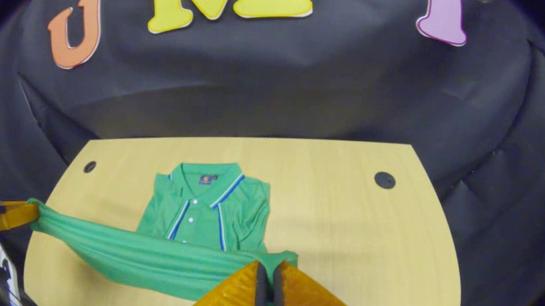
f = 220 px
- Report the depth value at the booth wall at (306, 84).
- Its depth is about 440mm.
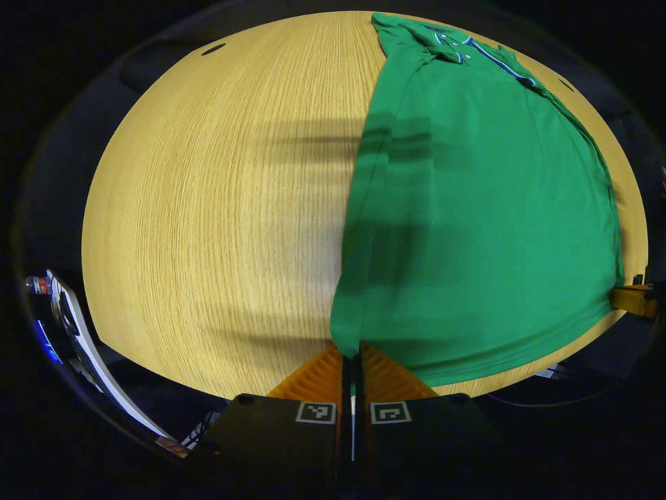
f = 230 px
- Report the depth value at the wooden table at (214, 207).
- Its depth is about 146mm.
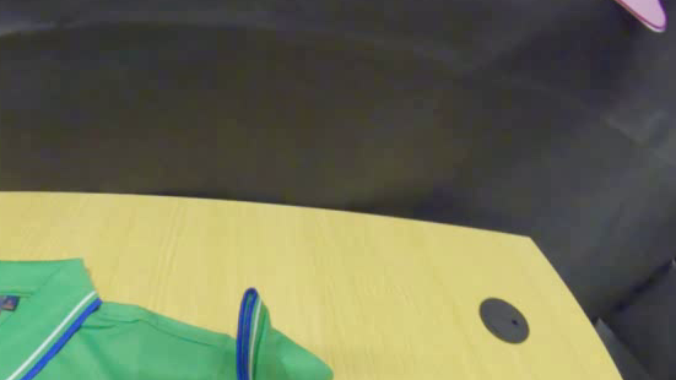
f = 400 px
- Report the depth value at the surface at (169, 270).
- Its depth is about 262mm.
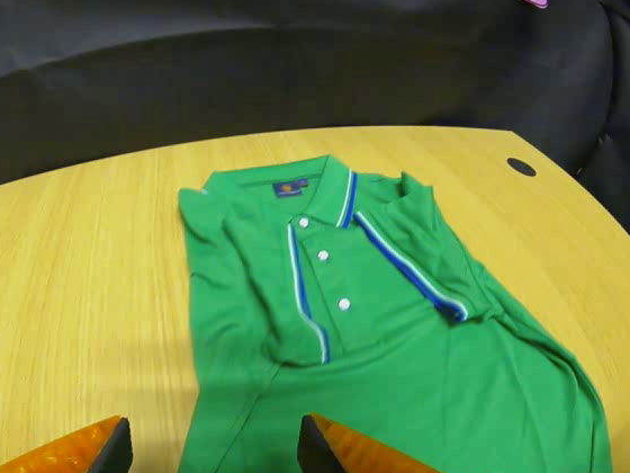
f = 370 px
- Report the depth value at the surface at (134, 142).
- Its depth is about 425mm.
